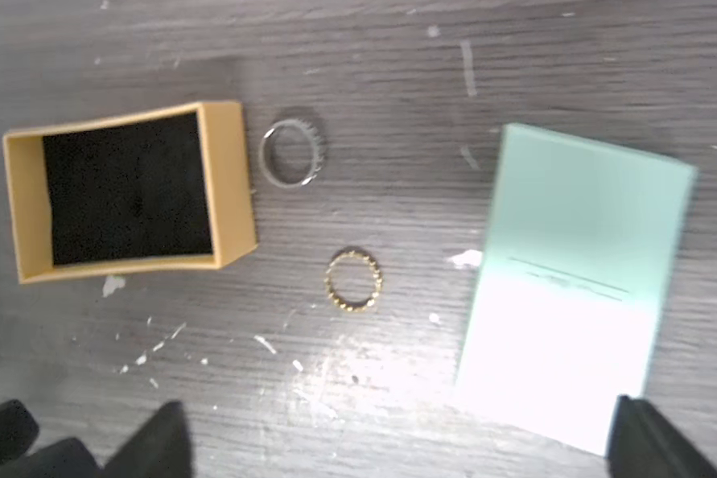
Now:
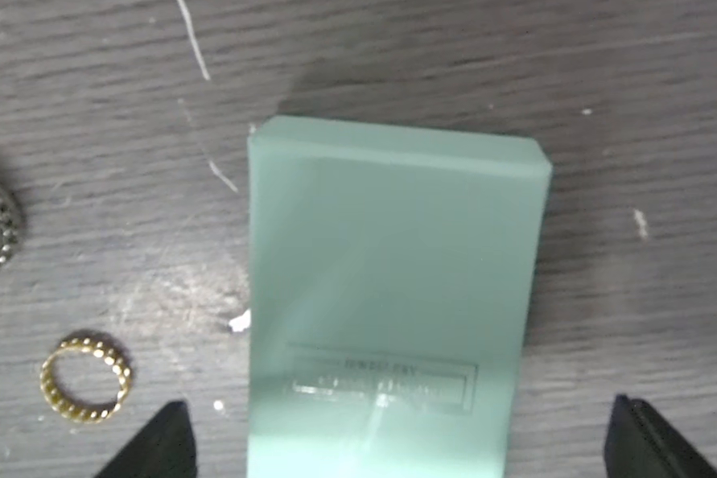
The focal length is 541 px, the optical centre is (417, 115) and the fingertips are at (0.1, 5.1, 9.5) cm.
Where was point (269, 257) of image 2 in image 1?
[505, 200]
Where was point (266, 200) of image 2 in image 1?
[513, 163]
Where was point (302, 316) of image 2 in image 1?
[521, 242]
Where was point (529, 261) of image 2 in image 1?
[678, 225]
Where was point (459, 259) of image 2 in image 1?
[629, 218]
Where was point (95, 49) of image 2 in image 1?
[409, 70]
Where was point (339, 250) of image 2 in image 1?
[553, 201]
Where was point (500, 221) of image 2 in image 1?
[657, 200]
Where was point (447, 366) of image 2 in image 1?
[611, 290]
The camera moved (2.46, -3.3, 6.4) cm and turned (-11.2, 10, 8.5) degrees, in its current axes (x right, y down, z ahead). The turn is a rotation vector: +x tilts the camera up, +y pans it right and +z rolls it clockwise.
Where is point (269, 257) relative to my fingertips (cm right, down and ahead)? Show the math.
Same point in image 1: (505, 200)
Lens distortion: small
Corrected for the turn = (505, 200) rotated by (11.2, -10, -8.5) degrees = (413, 87)
Shift in y = 87 - 257 = -170 px
Pixels from centre = 87 - 115 = -28 px
Depth = (focal length × move down - pixels from centre × move ahead) / shift = (541 × (-3.3) - (-28) × 6.4) / (-170) = (-1785.3 - (-179.2)) / (-170) = -1606.1 / (-170) = 9.4 cm
Right of the camera ≈ -2.6 cm
Down from the camera ≈ 2.3 cm
From the fingertips = (right, down, depth) - fingertips = (-2.6, 2.3, 9.4) - (0.1, 5.1, 9.5) = (-2.7, -2.8, -0.1) cm
If I closed now, would that point be between the fingertips? no
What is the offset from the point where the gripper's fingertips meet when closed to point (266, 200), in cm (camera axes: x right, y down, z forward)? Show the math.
Same point in image 1: (513, 163)
Lens distortion: small
Corrected for the turn = (513, 163) rotated by (11.2, -10, -8.5) degrees = (416, 49)
Shift in y = 49 - 200 = -151 px
Pixels from centre = 49 - 115 = -66 px
Depth = (focal length × move down - pixels from centre × move ahead) / shift = (541 × (-3.3) - (-66) × 6.4) / (-151) = (-1785.3 - (-422.4)) / (-151) = -1362.9 / (-151) = 9.0 cm
Right of the camera = (x - centre x) × depth / focal length = (266 - 417) × 9.0 / 541 = -2.5 cm
Down from the camera = (y - centre y) × depth / focal length = (200 - 115) × 9.0 / 541 = 1.4 cm
From the fingertips = (right, down, depth) - fingertips = (-2.5, 1.4, 9.0) - (0.1, 5.1, 9.5) = (-2.6, -3.7, -0.5) cm
If I closed now, would that point be between the fingertips? no
